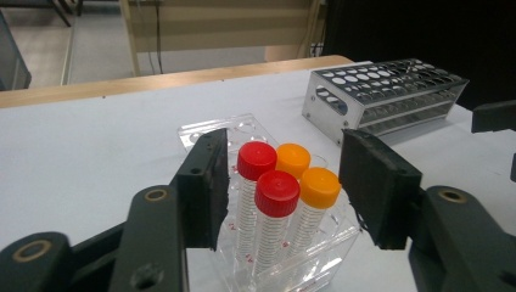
Is the red cap at [276, 196] under 50 millimetres wide?

yes

Which 3D move takes the orange-capped tube at [292, 162] to the red cap at [276, 196], stated as camera left/right, up/down and forward/back distances?

11 millimetres left, 13 millimetres down, 29 millimetres back

